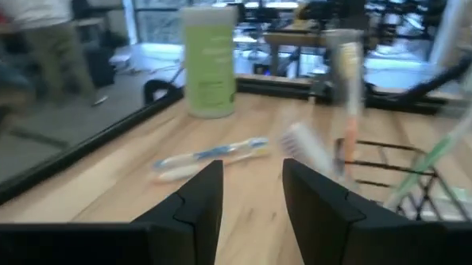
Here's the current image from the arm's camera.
<question>How far ahead of the fingertips, along the gripper's axis, is the toothbrush at x=185, y=159 (centimetres)? Just the number.</question>
<answer>24.9</answer>
<question>Is the toothbrush at x=185, y=159 left or right of the gripper, and by how much (centimetres)? Just the number. Positive means left.</question>
<answer>8.1</answer>
